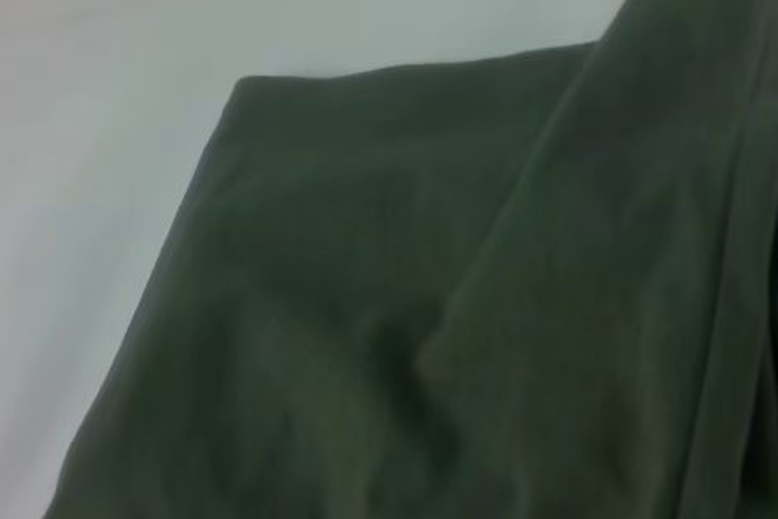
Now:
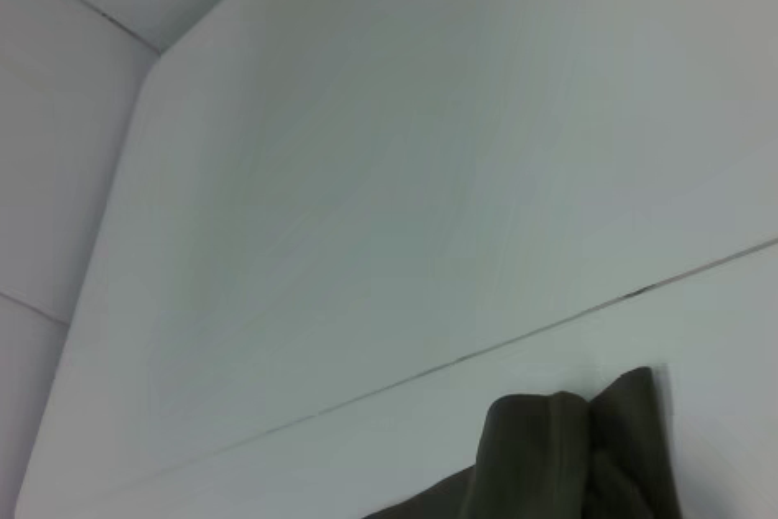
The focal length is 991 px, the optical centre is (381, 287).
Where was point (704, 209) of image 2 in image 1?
out of view
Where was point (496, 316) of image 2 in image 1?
out of view
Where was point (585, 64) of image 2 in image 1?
out of view
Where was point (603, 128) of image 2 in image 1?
out of view
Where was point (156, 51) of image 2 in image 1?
out of view
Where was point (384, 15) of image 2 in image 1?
out of view
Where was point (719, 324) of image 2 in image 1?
out of view
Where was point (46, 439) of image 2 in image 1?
out of view
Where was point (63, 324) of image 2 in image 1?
out of view
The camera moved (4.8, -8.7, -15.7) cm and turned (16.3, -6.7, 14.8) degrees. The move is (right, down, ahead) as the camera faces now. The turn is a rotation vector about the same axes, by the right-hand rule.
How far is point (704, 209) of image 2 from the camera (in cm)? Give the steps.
Match in image 1: out of view, so can't triangulate
Depth ≈ 45.4 cm
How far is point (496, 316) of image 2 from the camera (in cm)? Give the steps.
Match in image 1: out of view, so can't triangulate
Depth ≈ 53.2 cm
